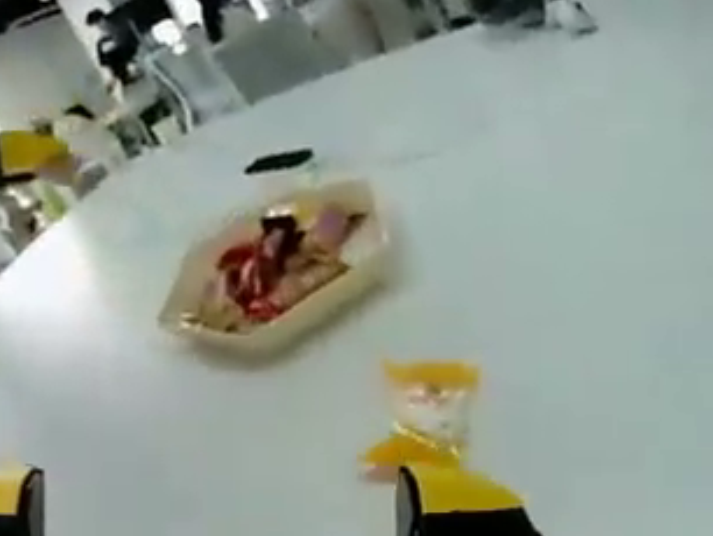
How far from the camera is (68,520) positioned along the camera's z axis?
25.4cm

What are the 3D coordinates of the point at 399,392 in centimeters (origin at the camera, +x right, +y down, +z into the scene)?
(2.5, 6.6, 25.8)

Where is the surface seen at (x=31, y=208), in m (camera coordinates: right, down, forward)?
(-2.926, -0.534, 3.767)

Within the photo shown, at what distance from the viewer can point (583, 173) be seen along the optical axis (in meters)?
0.37

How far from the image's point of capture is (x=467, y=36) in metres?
0.89

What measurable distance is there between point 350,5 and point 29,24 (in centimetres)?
458.2

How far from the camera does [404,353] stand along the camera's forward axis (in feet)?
0.97

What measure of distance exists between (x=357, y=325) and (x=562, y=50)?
0.55m

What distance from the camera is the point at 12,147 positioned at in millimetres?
247

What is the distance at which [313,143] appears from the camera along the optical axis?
0.69 metres

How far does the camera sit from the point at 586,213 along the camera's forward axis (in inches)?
13.13

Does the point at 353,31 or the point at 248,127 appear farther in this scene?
the point at 353,31

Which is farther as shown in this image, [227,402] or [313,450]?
[227,402]

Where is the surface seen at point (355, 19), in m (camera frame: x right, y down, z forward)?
(0.050, -1.184, 2.182)

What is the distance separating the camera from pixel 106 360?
0.41 m

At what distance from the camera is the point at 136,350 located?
410 millimetres

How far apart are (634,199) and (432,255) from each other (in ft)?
0.54

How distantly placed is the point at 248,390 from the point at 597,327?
8.75 inches

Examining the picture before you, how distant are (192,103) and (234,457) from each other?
2465 mm

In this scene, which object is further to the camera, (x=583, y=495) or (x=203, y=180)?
(x=203, y=180)

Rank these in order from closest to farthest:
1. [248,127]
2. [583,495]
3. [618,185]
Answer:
1. [583,495]
2. [618,185]
3. [248,127]

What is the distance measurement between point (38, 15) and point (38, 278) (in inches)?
222.47

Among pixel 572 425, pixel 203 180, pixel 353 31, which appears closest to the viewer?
pixel 572 425
